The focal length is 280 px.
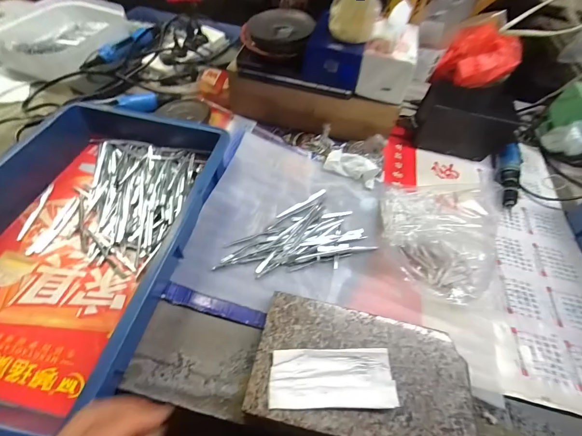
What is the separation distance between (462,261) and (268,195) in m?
0.322

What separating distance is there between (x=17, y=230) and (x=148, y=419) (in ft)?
1.281

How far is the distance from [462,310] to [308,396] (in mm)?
245

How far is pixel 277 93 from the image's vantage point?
1.812 feet

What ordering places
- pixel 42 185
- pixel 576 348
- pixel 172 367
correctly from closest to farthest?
1. pixel 172 367
2. pixel 576 348
3. pixel 42 185

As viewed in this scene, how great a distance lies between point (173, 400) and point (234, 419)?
7.2 cm

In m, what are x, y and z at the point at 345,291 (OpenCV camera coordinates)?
(0.079, 0.106, 0.404)

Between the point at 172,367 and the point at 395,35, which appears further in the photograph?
the point at 395,35

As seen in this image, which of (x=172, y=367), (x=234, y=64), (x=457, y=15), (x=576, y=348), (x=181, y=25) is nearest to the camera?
(x=172, y=367)

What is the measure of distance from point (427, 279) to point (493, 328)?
10.0cm

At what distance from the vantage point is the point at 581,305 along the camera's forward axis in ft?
1.400

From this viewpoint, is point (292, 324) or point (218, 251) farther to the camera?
point (218, 251)

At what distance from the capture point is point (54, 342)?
330mm

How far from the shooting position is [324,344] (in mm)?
330

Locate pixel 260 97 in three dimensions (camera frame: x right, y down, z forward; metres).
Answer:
(-0.061, -0.244, 0.565)

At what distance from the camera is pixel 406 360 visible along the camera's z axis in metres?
0.328

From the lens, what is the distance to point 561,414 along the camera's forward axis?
1.082ft

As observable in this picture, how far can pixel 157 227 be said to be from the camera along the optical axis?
411 millimetres

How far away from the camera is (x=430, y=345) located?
337mm

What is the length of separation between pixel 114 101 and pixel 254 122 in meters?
0.278

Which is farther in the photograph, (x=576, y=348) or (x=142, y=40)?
(x=142, y=40)

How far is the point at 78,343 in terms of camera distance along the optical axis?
0.330 m

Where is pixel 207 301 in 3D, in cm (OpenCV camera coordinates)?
(-11.3, 11.3, 37.5)
